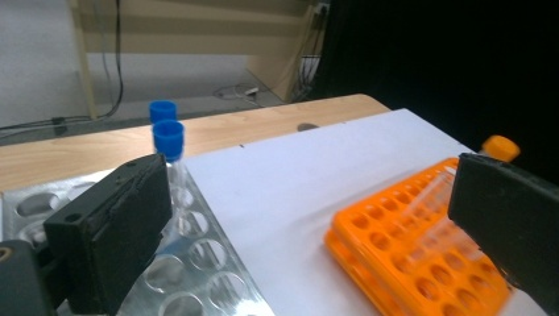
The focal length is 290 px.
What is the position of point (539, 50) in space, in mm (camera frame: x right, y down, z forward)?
(788, -325, 861)

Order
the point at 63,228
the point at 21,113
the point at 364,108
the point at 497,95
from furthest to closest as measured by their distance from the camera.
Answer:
the point at 21,113 > the point at 497,95 > the point at 364,108 > the point at 63,228

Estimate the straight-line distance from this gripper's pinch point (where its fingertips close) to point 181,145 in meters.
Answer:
0.071

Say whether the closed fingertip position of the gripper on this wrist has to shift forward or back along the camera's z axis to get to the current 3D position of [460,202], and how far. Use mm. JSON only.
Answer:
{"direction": "back", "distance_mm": 24}

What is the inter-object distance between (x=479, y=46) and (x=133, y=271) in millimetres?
1245

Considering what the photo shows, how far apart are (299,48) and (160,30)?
2.673ft

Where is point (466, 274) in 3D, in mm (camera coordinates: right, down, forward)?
(146, 91, 222)

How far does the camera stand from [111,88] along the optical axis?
58.73 inches

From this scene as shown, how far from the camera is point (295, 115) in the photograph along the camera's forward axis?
0.507 metres

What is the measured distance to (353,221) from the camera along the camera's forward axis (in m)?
0.248

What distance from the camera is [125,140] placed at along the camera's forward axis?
35.5cm

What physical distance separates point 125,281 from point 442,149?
52.5 centimetres

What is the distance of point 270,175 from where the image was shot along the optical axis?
33.5 centimetres

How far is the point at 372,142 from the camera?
45.2 cm

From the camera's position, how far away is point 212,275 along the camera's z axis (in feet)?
0.491

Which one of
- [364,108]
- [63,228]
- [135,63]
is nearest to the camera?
[63,228]

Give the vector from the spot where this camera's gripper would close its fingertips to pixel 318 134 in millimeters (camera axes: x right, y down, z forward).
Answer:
(49, -37, 319)

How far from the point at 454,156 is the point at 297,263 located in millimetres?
372

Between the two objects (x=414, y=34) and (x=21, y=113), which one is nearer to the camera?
(x=414, y=34)

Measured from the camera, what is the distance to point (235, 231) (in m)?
0.264

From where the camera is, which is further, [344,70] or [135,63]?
[135,63]

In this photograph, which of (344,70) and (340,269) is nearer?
(340,269)

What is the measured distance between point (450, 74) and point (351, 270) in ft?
3.645

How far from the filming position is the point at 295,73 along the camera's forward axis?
187.0 cm

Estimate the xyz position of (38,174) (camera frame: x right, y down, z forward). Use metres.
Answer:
(-0.242, 0.017, 0.286)

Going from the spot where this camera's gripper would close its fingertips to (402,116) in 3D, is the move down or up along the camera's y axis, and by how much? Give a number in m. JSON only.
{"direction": "up", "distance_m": 0.083}

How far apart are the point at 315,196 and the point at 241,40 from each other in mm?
1482
